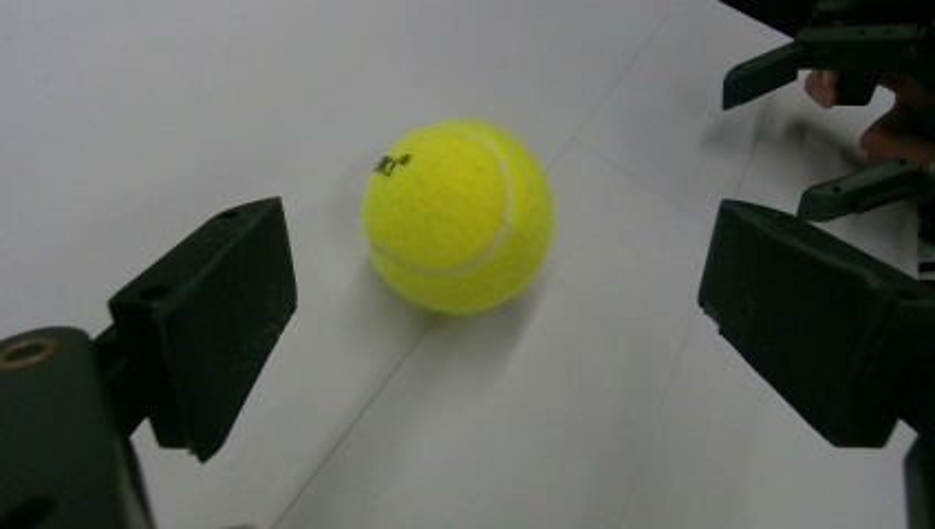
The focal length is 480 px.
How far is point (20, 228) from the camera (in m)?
0.168
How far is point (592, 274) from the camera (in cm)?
21.4
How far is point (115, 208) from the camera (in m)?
0.180
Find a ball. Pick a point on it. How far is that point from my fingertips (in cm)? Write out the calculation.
Where the fingertips would meet: at (488, 244), depth ≈ 10.8 cm
Ball: at (459, 217), depth ≈ 13.9 cm
Forward = object depth - fingertip depth = 13.9 - 10.8 = 3.1 cm
Right of the fingertips ≈ -0.7 cm
Down from the fingertips ≈ -0.9 cm
Straight-line distance = √(forward² + right² + down²) = √(3.1² + (-0.7)² + (-0.9)²) = 3.3 cm
